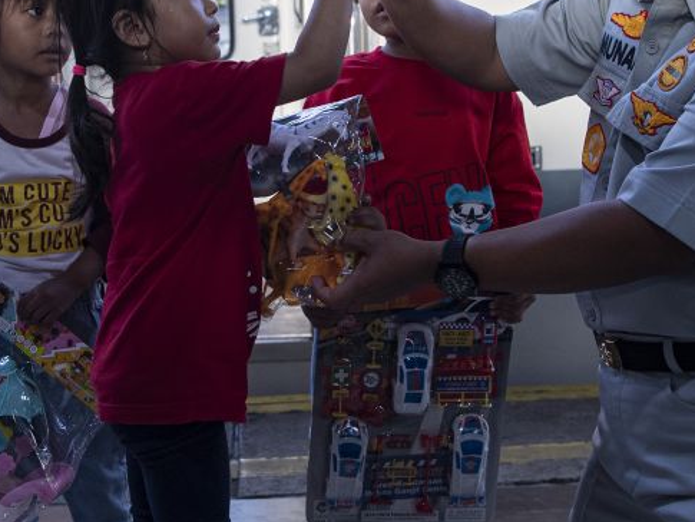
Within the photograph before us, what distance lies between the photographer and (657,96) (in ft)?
8.98

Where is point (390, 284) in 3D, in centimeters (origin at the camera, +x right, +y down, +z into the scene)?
(8, 4, 274)

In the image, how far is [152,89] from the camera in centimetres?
269

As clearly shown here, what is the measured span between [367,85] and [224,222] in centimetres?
60

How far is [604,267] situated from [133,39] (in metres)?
0.91

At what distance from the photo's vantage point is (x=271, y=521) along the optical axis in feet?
13.9

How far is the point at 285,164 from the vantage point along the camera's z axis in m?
2.84

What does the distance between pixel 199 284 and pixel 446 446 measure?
81 cm

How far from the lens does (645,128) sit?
275cm

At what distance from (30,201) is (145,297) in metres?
0.54

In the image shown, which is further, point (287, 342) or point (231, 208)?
point (287, 342)

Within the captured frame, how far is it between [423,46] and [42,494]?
114cm

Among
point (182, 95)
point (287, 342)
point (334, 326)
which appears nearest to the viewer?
point (182, 95)

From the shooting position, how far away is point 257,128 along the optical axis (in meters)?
2.66

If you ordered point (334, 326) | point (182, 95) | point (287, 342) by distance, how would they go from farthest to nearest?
point (287, 342) > point (334, 326) > point (182, 95)

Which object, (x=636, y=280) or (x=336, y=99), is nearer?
(x=636, y=280)

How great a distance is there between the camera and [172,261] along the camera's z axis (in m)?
2.70

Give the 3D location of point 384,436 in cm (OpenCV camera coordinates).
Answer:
(8, 37, 324)

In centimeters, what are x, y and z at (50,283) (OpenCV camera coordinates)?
(-59, 4, 307)

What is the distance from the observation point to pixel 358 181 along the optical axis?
289 centimetres

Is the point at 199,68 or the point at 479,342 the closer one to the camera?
the point at 199,68

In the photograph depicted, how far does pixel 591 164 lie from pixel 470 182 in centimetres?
32

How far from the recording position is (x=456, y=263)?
2699 mm
